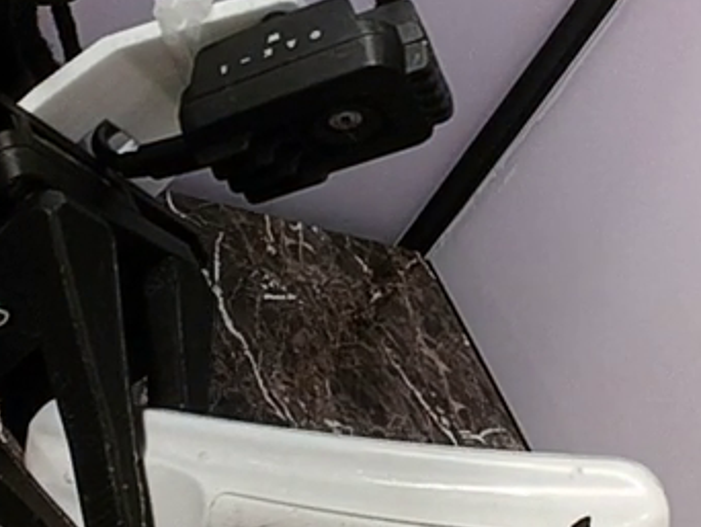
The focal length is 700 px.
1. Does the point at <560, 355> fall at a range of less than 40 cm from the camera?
no
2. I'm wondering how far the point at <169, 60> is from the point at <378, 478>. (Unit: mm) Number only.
99
